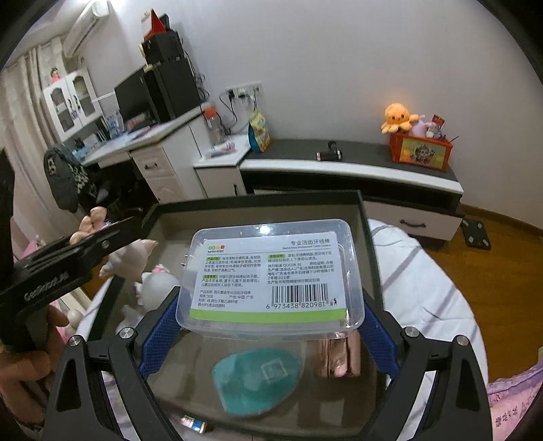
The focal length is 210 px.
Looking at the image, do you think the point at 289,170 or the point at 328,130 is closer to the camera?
the point at 289,170

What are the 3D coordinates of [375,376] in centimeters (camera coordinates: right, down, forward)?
(7.7, 10.3, 10.9)

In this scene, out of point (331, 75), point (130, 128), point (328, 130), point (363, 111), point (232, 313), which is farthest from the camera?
point (130, 128)

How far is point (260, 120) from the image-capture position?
3.582 ft

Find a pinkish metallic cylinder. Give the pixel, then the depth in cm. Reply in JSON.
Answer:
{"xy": [336, 360], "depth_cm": 12.1}

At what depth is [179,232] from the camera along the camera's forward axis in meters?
0.30

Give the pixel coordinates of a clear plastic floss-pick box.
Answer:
(272, 278)

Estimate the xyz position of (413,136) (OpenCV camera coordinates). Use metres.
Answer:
(0.693, -0.458, 0.735)

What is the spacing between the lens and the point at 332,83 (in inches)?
34.37

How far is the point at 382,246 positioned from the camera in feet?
0.73

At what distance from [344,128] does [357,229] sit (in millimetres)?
1075

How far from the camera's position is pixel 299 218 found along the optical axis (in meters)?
0.25

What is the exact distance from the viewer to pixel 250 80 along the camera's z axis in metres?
1.00

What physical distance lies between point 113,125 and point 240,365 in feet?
7.83

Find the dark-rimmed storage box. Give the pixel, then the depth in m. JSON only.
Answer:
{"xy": [258, 200], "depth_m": 0.249}

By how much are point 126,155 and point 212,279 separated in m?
1.33

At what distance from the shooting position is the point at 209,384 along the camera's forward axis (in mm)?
154

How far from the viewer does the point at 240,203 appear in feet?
0.84

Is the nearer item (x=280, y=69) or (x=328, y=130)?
(x=280, y=69)
